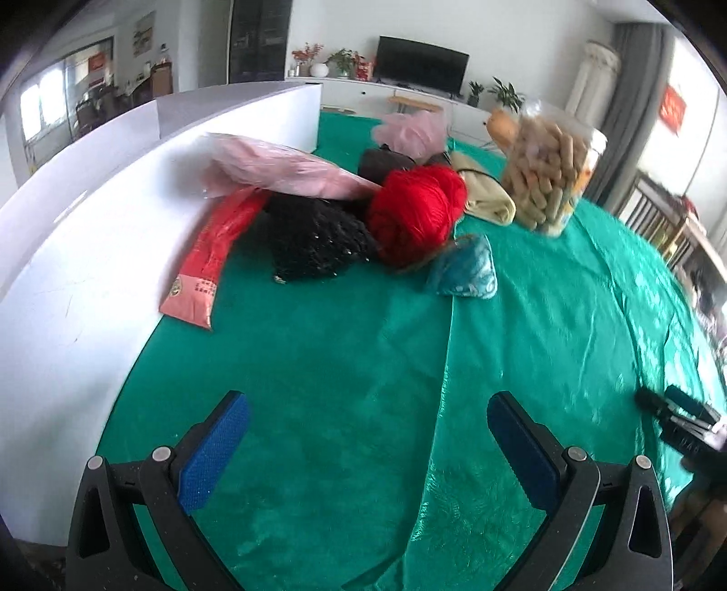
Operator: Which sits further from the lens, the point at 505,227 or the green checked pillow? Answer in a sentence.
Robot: I can't answer that: there isn't a green checked pillow in the photo.
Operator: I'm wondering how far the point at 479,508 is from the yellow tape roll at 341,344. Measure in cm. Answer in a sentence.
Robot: I can't tell, because I don't see any yellow tape roll.
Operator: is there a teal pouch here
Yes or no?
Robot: yes
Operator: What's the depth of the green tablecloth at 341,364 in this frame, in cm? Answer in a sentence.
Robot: The green tablecloth at 341,364 sits about 14.7cm away.
